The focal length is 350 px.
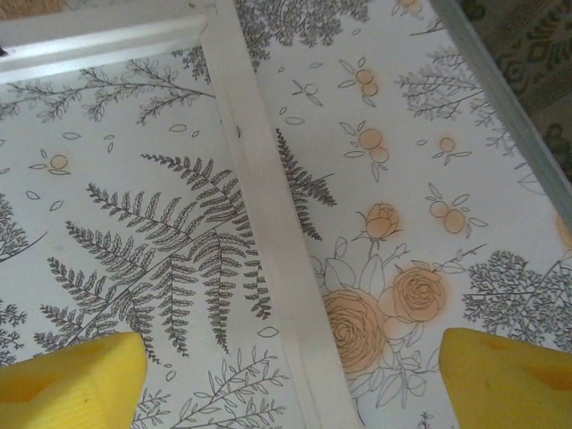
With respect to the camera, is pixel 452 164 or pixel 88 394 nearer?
pixel 88 394

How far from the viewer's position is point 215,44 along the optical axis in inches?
7.43

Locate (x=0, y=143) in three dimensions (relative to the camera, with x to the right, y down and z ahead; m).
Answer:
(-0.139, -0.034, 0.167)

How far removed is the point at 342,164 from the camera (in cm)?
18.2

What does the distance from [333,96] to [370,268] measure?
0.09m

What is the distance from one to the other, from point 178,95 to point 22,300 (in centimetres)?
12.1

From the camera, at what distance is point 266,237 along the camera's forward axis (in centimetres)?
17.0

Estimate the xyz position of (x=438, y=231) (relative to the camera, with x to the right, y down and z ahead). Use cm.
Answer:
(7.7, 0.9, 17.9)

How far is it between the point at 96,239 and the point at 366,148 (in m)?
0.14

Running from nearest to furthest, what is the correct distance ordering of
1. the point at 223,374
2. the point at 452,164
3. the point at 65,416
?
the point at 65,416 < the point at 223,374 < the point at 452,164

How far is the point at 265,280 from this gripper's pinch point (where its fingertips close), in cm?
7.4

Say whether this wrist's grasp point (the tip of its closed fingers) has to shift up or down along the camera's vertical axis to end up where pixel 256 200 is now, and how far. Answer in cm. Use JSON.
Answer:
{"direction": "up", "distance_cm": 4.2}

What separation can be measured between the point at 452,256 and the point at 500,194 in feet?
0.15

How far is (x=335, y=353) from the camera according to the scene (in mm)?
162

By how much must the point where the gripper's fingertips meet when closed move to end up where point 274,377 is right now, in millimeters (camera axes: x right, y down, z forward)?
(-7, 38, 64)

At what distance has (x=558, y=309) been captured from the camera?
0.579 feet

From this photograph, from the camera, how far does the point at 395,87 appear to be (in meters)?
0.19

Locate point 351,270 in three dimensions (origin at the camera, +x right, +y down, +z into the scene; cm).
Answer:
(3.1, 2.7, 17.1)

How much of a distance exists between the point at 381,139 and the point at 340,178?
0.03 metres

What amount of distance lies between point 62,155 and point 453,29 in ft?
0.75

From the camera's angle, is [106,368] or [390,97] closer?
[106,368]

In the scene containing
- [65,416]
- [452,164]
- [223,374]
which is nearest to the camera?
[65,416]

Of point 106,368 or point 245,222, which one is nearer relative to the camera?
point 106,368

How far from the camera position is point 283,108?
18.5 centimetres

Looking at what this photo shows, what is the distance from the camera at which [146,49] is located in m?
0.18

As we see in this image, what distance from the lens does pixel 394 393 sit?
161mm

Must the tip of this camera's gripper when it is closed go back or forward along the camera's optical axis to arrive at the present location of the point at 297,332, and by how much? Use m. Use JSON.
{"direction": "forward", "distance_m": 0.069}
